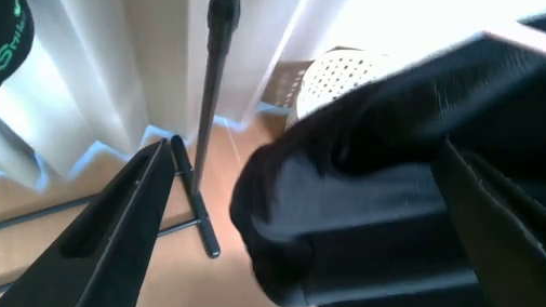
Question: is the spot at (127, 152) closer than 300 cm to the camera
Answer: Yes

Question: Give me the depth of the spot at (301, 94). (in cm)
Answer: 102.9 cm

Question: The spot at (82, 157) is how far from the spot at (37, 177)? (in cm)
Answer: 13.3 cm

